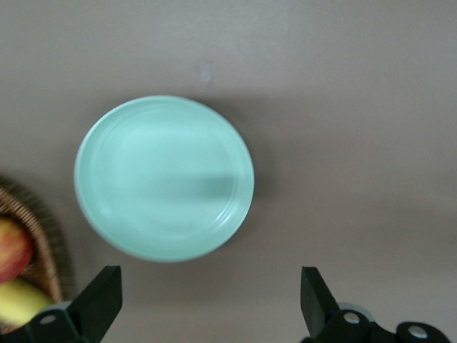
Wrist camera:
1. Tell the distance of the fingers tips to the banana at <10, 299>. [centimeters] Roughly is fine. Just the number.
33
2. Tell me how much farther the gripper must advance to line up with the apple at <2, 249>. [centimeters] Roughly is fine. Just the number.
15
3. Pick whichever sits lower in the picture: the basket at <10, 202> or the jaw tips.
the jaw tips
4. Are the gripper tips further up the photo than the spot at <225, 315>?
yes
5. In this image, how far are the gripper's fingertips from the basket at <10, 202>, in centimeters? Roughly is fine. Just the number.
28
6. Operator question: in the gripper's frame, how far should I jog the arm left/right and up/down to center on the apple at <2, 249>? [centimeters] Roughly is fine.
left: 23; down: 5
